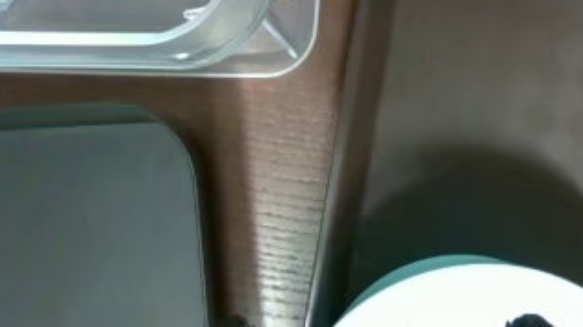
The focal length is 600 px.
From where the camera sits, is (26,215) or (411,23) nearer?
(411,23)

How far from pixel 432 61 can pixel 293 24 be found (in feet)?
0.167

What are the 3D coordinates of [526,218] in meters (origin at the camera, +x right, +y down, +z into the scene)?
(0.086, 0.021, 0.213)

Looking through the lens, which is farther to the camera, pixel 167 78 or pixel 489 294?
pixel 167 78

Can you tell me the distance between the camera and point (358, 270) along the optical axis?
0.222 metres

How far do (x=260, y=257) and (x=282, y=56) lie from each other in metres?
0.075

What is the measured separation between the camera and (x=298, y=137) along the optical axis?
0.220 m

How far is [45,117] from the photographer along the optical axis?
22.9cm

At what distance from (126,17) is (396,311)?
13.7cm

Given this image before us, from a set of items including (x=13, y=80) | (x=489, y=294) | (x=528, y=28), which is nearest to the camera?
(x=489, y=294)

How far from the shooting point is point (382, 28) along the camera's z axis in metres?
0.209

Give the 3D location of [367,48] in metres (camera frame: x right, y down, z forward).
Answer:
(0.027, -0.040, 0.209)

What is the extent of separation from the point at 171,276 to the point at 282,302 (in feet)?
0.137

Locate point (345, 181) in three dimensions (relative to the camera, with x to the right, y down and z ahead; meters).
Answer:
(0.020, 0.006, 0.215)

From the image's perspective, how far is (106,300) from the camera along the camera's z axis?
23.5cm

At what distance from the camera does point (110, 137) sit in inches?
8.93

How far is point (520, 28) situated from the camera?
20.3 cm

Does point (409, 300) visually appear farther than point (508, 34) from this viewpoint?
No

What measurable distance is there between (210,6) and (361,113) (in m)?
0.106

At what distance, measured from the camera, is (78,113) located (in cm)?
22.8

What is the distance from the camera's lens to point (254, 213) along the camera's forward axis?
0.742 feet

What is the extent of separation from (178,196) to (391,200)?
7.7 cm

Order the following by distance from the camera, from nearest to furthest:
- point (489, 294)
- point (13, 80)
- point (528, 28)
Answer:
point (489, 294) → point (528, 28) → point (13, 80)
